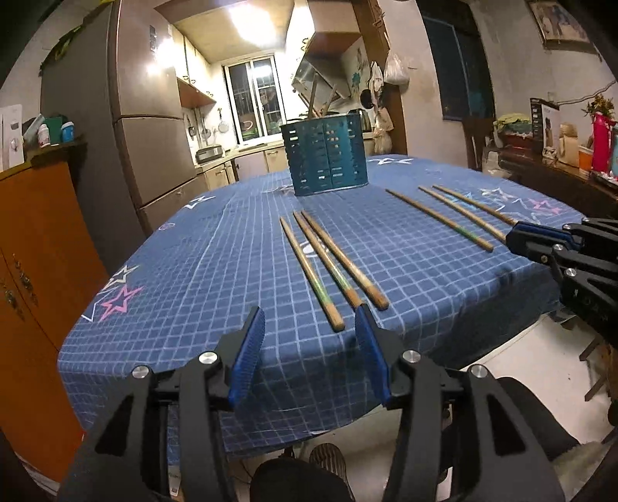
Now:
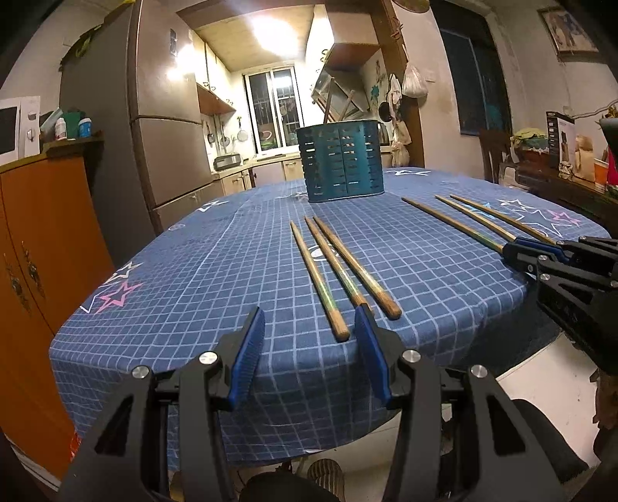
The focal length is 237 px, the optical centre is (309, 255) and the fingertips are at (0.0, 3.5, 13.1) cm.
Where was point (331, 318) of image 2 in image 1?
[327, 311]
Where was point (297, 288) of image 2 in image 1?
[294, 285]
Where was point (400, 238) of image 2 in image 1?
[385, 232]
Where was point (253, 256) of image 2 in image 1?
[248, 254]
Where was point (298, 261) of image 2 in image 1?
[291, 258]
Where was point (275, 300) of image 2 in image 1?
[274, 297]
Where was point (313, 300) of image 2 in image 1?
[309, 295]
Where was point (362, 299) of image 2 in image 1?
[354, 292]
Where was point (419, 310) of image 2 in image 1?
[404, 300]
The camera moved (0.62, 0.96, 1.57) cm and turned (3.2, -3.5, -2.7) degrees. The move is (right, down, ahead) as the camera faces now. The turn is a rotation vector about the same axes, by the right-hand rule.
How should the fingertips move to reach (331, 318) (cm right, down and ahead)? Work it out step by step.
In image 1: (327, 311)
Lens distortion: small
Corrected for the turn = (327, 311) rotated by (-3.2, 3.5, 2.7) degrees = (339, 327)
Disparity in y = 327 − 318 = 9 px, too small to triangulate
Depth ≈ 13.1 cm
Right of the camera = (x − centre x) × depth / focal length = (331 − 309) × 13.1 / 237 = 1.2 cm
Down from the camera = (y − centre y) × depth / focal length = (318 − 255) × 13.1 / 237 = 3.5 cm
From the fingertips = (right, down, depth) − fingertips = (1.2, 3.5, 13.1) − (0.0, 3.5, 13.1) = (1.2, 0.0, 0.0) cm
Would the fingertips close on that exact spot? yes
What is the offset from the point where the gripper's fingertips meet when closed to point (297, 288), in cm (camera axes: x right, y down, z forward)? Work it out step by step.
In image 1: (294, 285)
Lens distortion: too large to triangulate
Depth ≈ 17.2 cm
Right of the camera = (x − centre x) × depth / focal length = (297 − 309) × 17.2 / 237 = -0.9 cm
Down from the camera = (y − centre y) × depth / focal length = (288 − 255) × 17.2 / 237 = 2.4 cm
From the fingertips = (right, down, depth) − fingertips = (-0.9, 2.4, 17.2) − (0.0, 3.5, 13.1) = (-0.9, -1.1, 4.1) cm
Would the fingertips close on that exact spot? no
